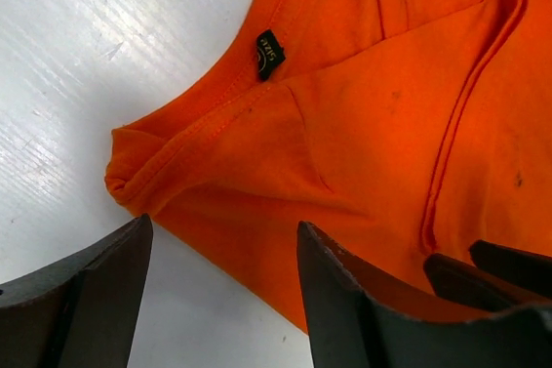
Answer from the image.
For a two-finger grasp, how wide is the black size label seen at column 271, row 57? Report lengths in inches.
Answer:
Approximately 0.5 in
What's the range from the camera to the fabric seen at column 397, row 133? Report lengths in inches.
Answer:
Approximately 8.5 in
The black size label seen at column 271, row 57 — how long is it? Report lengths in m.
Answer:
Approximately 0.019 m
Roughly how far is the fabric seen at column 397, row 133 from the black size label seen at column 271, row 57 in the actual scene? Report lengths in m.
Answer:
Approximately 0.088 m
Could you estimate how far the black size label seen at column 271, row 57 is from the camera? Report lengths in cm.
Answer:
Approximately 17.9 cm
